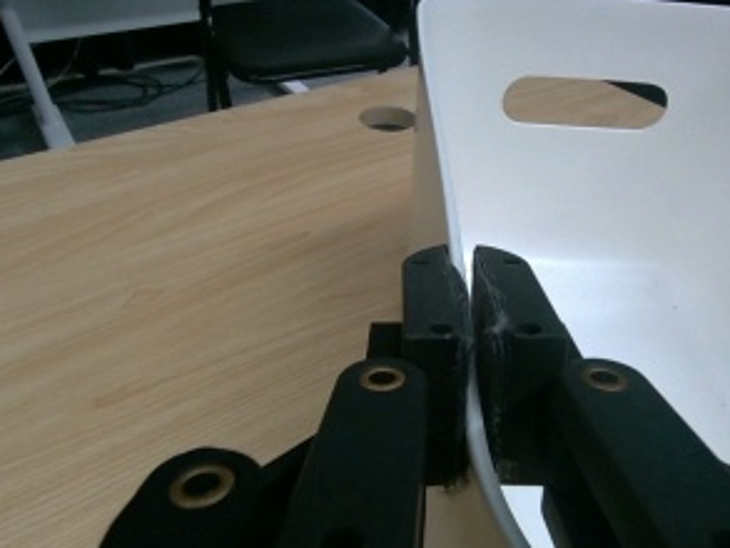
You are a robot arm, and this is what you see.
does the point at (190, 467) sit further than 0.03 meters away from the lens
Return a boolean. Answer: true
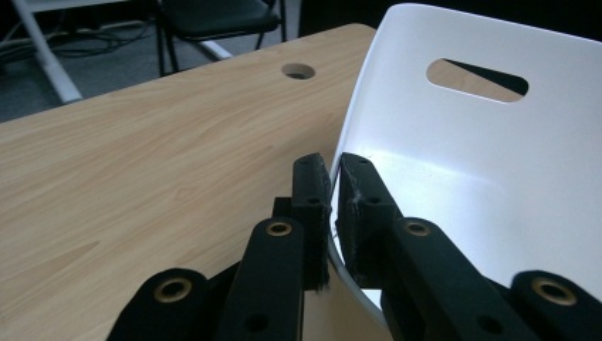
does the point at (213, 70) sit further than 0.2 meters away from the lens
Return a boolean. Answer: true
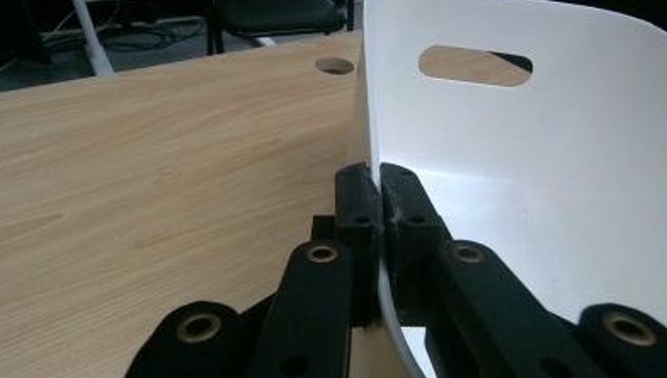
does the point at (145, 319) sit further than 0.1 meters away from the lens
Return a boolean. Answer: true
